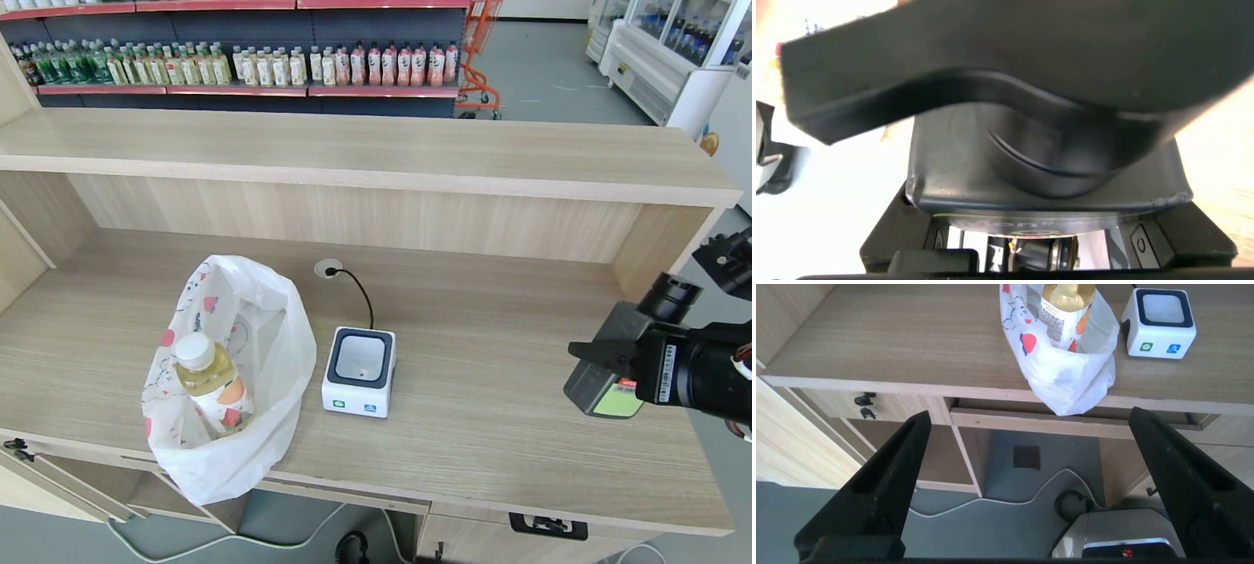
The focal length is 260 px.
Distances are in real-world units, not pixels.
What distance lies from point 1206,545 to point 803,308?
2.255 ft

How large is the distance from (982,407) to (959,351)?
118mm

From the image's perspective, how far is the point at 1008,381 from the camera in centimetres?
41.2

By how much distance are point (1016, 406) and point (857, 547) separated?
0.448 meters

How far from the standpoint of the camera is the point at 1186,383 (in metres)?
0.407

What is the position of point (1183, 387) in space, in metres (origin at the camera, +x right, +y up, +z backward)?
(0.285, 0.071, -0.403)

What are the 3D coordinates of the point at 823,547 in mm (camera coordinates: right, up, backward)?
(-45, -29, -64)

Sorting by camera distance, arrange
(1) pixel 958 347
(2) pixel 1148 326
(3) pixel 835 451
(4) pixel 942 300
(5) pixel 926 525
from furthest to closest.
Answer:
(5) pixel 926 525 → (3) pixel 835 451 → (4) pixel 942 300 → (1) pixel 958 347 → (2) pixel 1148 326

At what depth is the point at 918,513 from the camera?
96.6 centimetres

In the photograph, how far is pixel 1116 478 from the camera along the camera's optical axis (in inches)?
33.80

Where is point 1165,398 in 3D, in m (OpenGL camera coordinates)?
(0.249, 0.051, -0.390)

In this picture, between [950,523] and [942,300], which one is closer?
[942,300]

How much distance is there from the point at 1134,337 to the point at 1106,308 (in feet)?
0.271

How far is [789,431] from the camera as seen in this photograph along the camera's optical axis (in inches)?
23.47

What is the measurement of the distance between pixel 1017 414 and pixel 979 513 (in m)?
0.587

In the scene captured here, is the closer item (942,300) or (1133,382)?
(1133,382)

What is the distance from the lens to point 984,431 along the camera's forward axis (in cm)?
90.2

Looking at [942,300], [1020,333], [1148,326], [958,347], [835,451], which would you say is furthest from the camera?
[835,451]

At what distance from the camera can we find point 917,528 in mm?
941

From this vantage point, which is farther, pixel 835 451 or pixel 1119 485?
pixel 1119 485

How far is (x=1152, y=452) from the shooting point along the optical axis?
109mm

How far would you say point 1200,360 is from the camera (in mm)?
434

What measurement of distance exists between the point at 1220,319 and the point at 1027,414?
1.397ft
